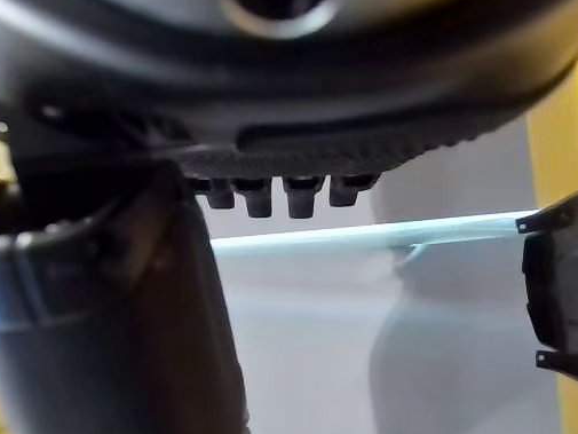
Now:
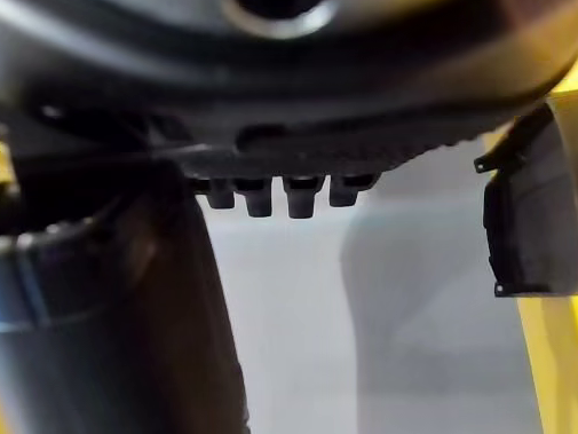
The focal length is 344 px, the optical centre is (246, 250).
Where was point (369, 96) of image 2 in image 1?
on the gripper
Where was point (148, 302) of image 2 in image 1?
on the gripper
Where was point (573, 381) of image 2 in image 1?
out of view
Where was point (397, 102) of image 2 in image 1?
on the gripper
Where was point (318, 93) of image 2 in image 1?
on the gripper
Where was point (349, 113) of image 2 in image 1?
on the gripper
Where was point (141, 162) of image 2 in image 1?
on the gripper
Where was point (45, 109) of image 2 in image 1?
on the gripper
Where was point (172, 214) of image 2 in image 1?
on the gripper
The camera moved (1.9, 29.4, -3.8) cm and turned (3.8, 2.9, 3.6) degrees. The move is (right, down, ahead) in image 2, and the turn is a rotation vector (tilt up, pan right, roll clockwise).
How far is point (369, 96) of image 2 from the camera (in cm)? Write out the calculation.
Same point in image 1: it moves with the camera, so can't triangulate
Depth by eye ≈ 6.3 cm
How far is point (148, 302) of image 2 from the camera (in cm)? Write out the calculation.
Same point in image 1: it moves with the camera, so can't triangulate
Depth by eye ≈ 5.6 cm
